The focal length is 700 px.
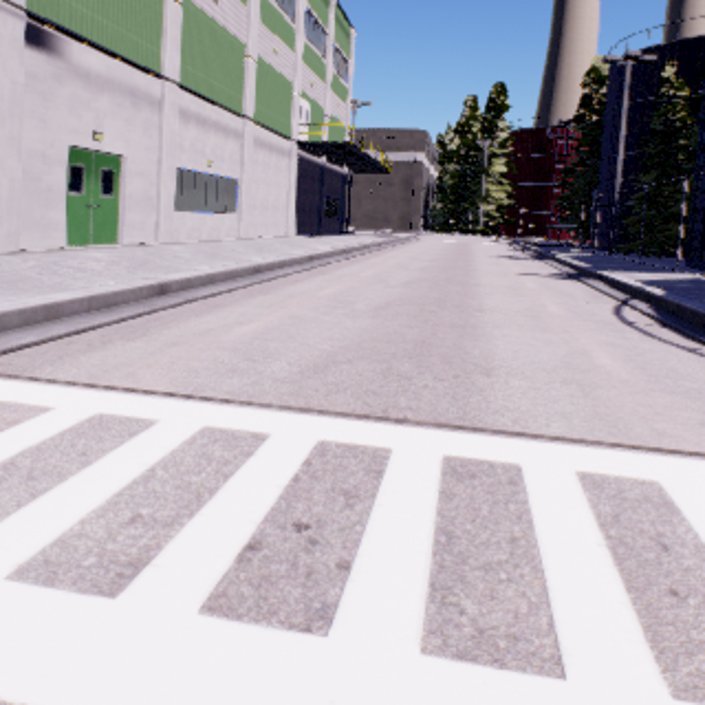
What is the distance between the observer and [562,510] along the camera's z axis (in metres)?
3.40

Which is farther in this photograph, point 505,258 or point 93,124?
point 505,258

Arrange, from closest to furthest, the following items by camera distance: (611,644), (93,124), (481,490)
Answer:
(611,644) < (481,490) < (93,124)

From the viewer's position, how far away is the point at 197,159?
2411 centimetres

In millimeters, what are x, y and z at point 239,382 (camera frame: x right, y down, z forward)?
(-870, 196, 5370)

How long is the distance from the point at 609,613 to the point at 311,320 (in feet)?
21.2

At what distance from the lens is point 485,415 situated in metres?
4.93

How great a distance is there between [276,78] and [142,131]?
14.6 m

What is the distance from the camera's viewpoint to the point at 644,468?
408 centimetres

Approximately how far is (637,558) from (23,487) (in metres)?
2.62

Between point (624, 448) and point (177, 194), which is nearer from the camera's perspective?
point (624, 448)

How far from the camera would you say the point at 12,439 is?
3779 millimetres

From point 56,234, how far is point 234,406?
532 inches

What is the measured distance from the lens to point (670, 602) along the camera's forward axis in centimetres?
265

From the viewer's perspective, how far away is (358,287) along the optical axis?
13216 mm

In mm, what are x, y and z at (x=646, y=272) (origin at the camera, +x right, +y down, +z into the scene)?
(9881, -2862, 24133)

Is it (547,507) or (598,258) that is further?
(598,258)

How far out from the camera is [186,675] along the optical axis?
2.04 metres

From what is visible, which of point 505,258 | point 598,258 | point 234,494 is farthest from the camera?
point 598,258

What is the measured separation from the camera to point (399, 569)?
107 inches

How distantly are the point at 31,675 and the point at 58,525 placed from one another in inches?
36.9

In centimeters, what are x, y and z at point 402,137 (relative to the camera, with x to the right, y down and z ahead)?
(524, -2336, 7384)

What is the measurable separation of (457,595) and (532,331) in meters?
6.76
